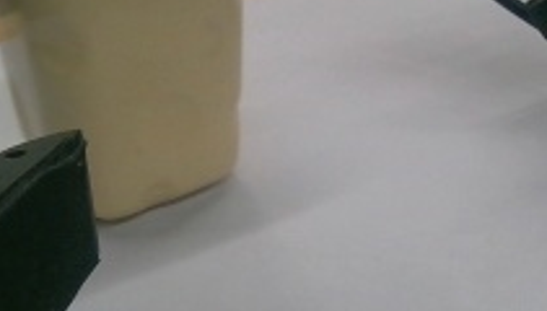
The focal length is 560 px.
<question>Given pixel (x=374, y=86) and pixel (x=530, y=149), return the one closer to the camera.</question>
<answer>Pixel (x=530, y=149)</answer>
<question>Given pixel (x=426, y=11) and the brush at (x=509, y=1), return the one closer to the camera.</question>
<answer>The brush at (x=509, y=1)</answer>
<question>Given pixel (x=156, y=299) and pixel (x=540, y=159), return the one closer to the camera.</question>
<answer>Pixel (x=156, y=299)</answer>
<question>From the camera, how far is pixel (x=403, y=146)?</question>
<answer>30.9cm</answer>
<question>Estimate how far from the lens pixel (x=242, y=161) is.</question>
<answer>29.3cm</answer>
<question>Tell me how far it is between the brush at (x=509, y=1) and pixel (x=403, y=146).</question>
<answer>10.5cm</answer>
